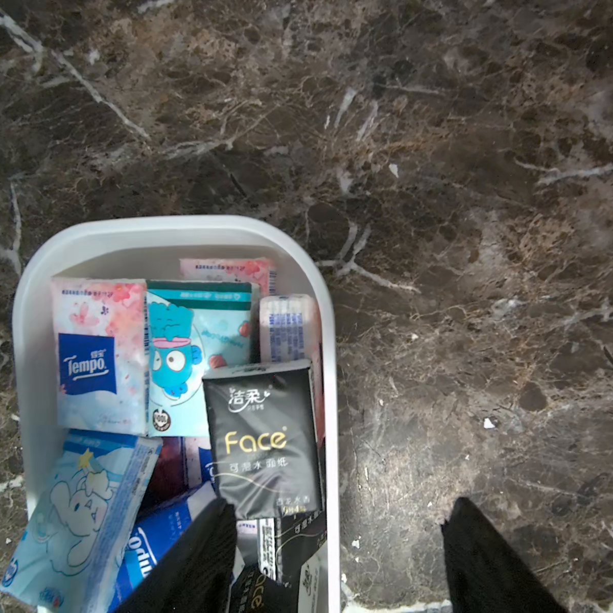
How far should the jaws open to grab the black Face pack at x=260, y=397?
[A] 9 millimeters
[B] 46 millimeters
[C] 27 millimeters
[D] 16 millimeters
[B]
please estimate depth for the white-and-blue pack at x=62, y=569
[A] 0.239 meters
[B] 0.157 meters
[B]
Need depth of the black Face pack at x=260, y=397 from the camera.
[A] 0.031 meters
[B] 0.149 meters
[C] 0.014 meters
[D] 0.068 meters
[B]
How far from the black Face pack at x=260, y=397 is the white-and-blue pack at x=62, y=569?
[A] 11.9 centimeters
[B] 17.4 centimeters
[A]
